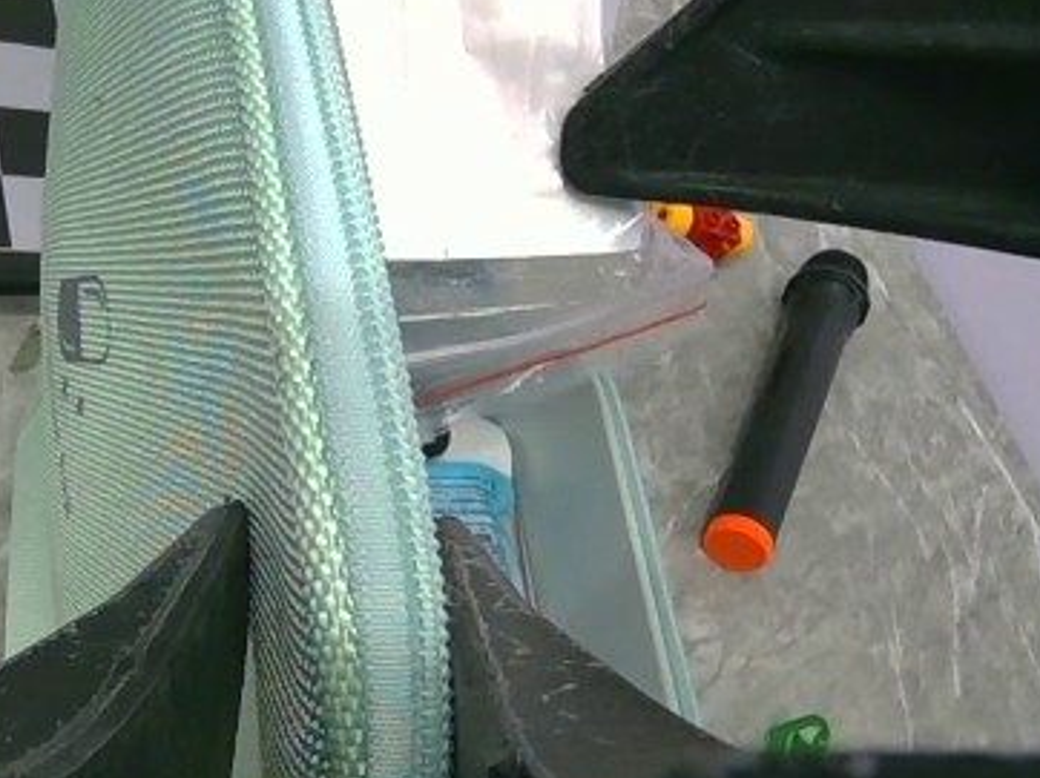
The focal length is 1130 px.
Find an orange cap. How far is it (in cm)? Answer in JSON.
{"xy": [739, 541], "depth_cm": 55.1}
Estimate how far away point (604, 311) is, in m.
0.186
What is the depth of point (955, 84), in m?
0.145
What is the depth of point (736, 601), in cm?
56.1
